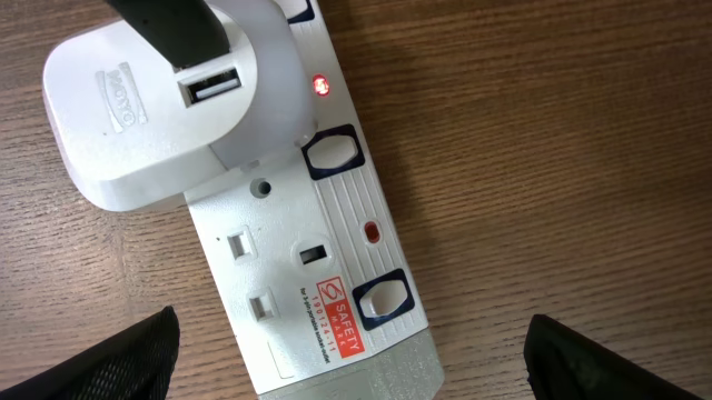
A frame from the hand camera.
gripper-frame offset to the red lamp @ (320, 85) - 1.1 cm left, 5.6 cm up, 5.1 cm forward
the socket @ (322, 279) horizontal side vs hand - Left
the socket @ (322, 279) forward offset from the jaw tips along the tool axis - 2.7 cm
